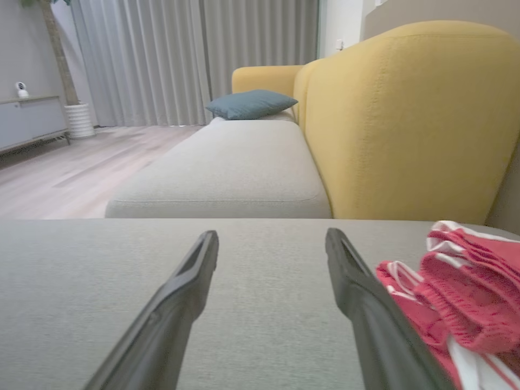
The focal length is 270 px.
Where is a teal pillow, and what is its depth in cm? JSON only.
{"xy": [257, 103], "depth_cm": 163.8}
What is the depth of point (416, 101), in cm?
44.7
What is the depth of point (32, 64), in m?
2.592
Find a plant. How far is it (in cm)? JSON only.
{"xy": [52, 34], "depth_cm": 268.8}
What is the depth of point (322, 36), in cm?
287.1
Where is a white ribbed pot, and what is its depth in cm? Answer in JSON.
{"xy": [80, 128], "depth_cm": 298.0}
